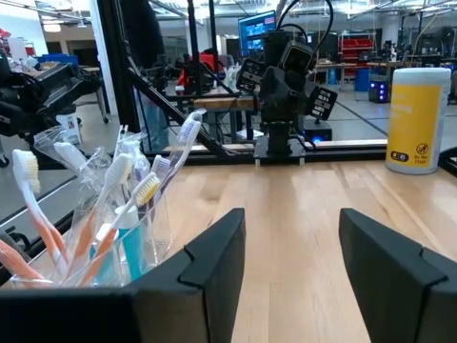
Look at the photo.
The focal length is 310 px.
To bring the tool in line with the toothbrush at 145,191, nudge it left.
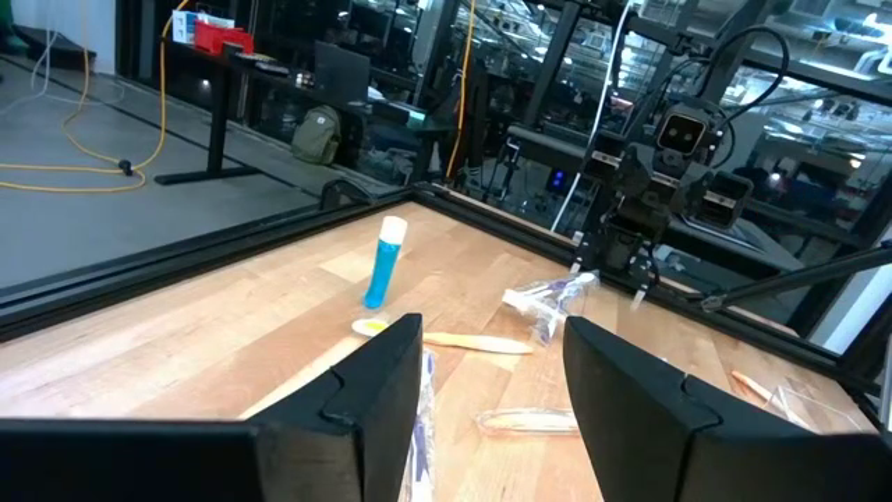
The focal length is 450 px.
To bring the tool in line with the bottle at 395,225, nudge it left.
